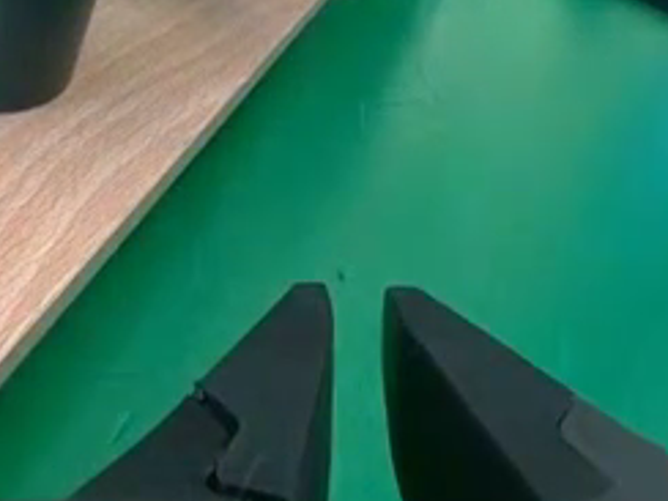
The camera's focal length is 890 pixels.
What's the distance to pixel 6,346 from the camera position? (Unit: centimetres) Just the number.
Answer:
17.6
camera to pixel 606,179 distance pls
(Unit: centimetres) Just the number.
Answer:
43.1
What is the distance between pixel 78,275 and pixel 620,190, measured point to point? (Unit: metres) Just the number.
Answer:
0.297
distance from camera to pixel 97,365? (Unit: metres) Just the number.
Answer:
0.240
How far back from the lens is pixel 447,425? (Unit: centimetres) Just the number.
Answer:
8.0
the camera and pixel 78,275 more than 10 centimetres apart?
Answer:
Yes.
